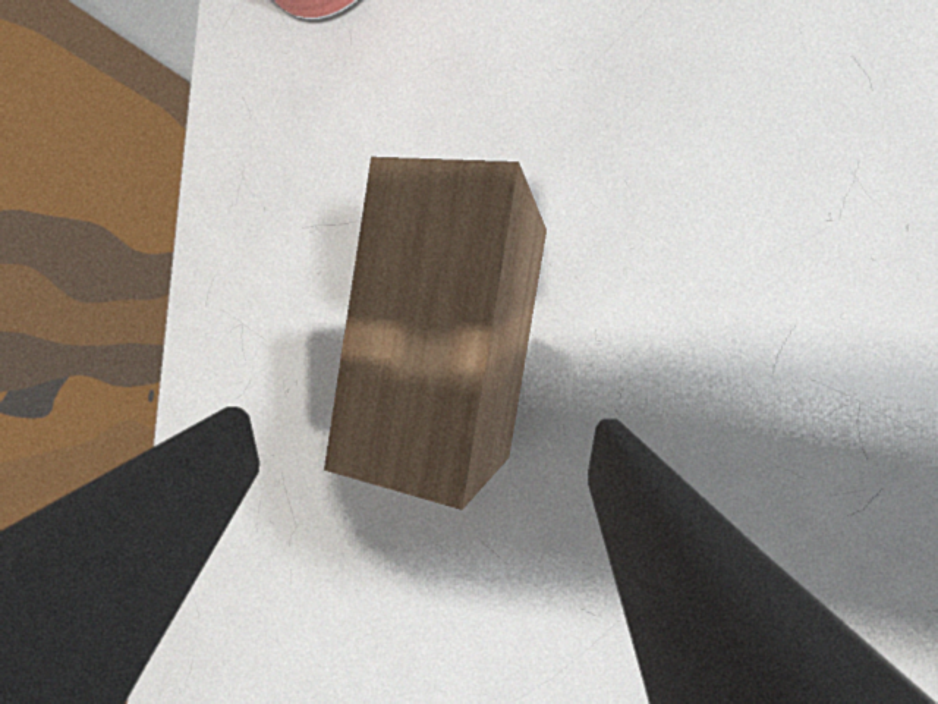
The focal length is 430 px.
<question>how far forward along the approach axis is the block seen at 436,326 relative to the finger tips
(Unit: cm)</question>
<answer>Looks like 3.5cm.</answer>
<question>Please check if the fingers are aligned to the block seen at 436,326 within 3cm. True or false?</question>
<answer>True</answer>
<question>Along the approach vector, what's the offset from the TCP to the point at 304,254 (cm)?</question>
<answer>Close to 13.2cm.</answer>
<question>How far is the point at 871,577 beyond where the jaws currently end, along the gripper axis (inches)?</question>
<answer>Roughly 1.0in ahead of the tips.</answer>
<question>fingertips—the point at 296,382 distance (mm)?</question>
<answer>About 138mm straight-line.</answer>
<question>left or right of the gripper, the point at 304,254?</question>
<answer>Hmm, left.</answer>
